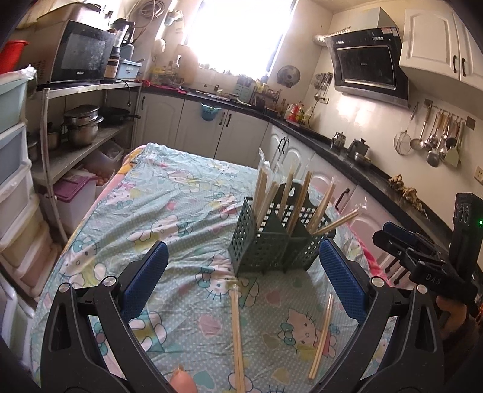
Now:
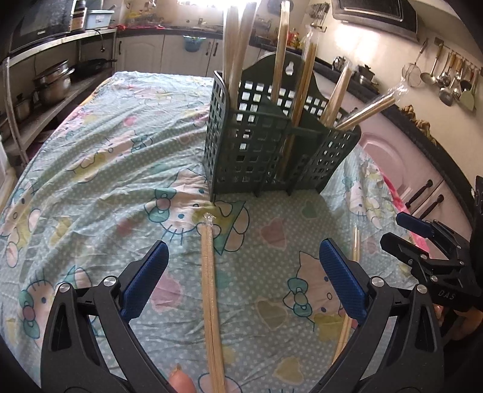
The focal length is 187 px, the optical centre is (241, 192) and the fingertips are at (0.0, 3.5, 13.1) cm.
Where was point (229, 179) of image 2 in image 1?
[248, 264]
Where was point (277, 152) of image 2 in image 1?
[279, 251]
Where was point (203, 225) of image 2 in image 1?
[232, 291]
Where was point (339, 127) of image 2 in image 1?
[319, 232]
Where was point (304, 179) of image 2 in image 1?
[295, 263]
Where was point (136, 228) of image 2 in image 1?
[190, 290]
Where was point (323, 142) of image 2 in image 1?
[307, 243]
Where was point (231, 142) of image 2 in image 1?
[252, 246]
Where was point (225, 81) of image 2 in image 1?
[254, 212]
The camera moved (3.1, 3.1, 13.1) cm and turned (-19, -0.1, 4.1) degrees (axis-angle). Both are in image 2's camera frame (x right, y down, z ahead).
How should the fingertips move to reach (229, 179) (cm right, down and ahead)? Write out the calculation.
Same point in image 1: (248, 264)
Lens distortion: small
With the camera's turn undone = (248, 264) rotated by (19, 0.1, -4.1) degrees = (251, 198)
Disparity in x = 251 - 229 = 22 px
Pixels from centre = 251 - 241 = 10 px
Depth = (focal length * move right - pixels from centre * move ahead) / disparity = (187 * 3.1 - 10 * 13.1) / 22 = (579.7 - 131) / 22 = 448.7 / 22 = 20.4 cm
Right of the camera = (x - centre x) * depth / focal length = (229 - 241) * 20.4 / 187 = -1.3 cm
Down from the camera = (y - centre y) * depth / focal length = (179 - 192) * 20.4 / 187 = -1.4 cm
From the fingertips = (right, down, depth) - fingertips = (-1.3, -1.4, 20.4) - (0.0, 3.5, 13.1) = (-1.3, -4.9, 7.3) cm
Between the fingers? no
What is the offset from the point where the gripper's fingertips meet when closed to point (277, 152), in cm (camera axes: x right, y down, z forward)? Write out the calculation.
Same point in image 1: (279, 251)
Lens distortion: too large to triangulate
Estimated depth ≈ 18.3 cm
Right of the camera ≈ 3.7 cm
Down from the camera ≈ -4.1 cm
From the fingertips = (right, down, depth) - fingertips = (3.7, -4.1, 18.3) - (0.0, 3.5, 13.1) = (3.7, -7.6, 5.2) cm
Between the fingers? no
